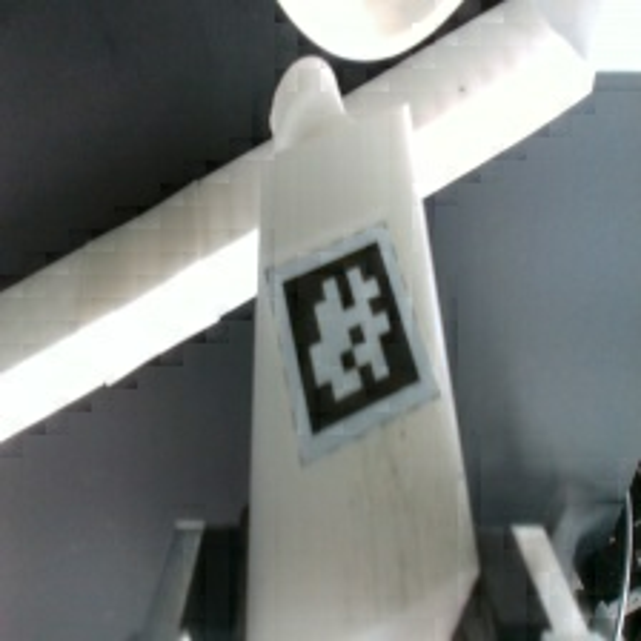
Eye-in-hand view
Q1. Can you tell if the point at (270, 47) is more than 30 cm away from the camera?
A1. no

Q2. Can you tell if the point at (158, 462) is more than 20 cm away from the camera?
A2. yes

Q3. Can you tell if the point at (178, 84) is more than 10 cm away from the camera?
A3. yes

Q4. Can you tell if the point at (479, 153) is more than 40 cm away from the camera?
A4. no

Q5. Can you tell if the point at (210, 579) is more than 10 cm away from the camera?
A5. no

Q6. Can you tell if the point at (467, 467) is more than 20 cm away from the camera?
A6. yes

